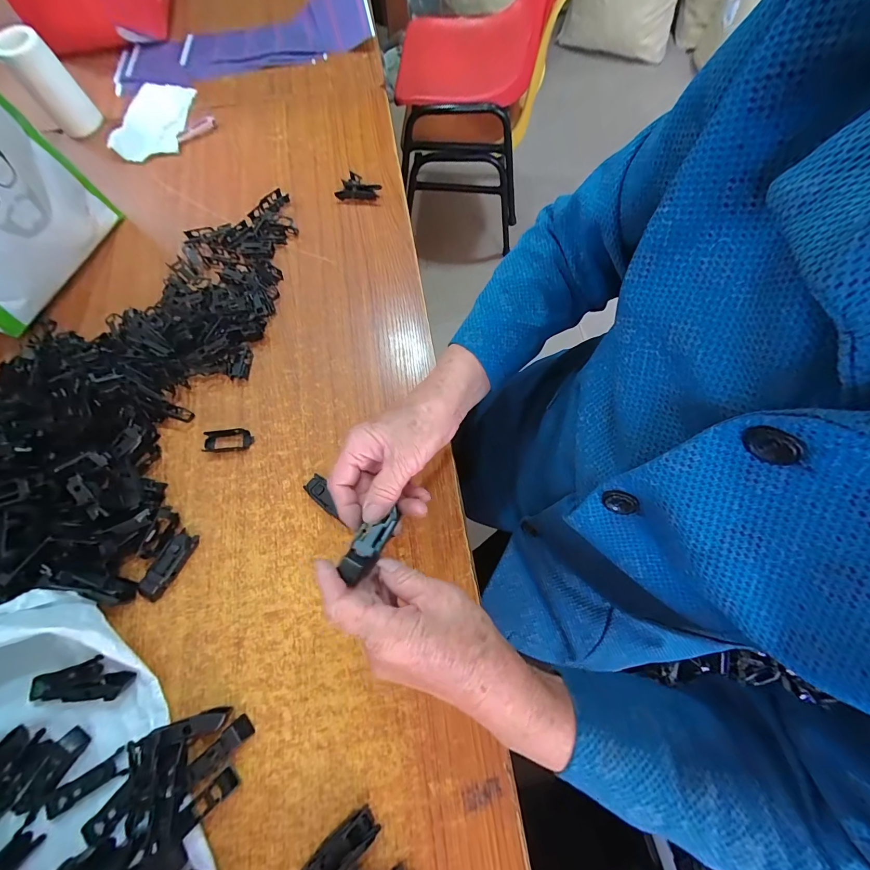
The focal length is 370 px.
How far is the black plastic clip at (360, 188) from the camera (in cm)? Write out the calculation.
Edge pixels: (334, 192), (380, 191)
Physical span ≈ 6.4 cm
Span in pixels = √((380 - 334)² + (192 - 191)²) = 46 px
Depth = focal length × physical span / span in pixels = 370 × 6.4 / 46 = 51.5 cm
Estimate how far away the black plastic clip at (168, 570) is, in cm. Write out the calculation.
Edge pixels: (191, 534), (144, 598)
Physical span ≈ 7.7 cm
Span in pixels = √((191 - 144)² + (598 - 534)²) = 79 px
Depth = focal length × physical span / span in pixels = 370 × 7.7 / 79 = 36.1 cm
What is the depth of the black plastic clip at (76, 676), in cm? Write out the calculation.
Edge pixels: (32, 680), (135, 678)
Physical span ≈ 9.0 cm
Span in pixels = √((135 - 32)² + (680 - 678)²) = 103 px
Depth = focal length × physical span / span in pixels = 370 × 9.0 / 103 = 32.3 cm
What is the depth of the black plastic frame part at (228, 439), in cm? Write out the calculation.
Edge pixels: (203, 442), (254, 438)
Physical span ≈ 5.5 cm
Span in pixels = √((254 - 203)² + (442 - 438)²) = 51 px
Depth = focal length × physical span / span in pixels = 370 × 5.5 / 51 = 39.9 cm
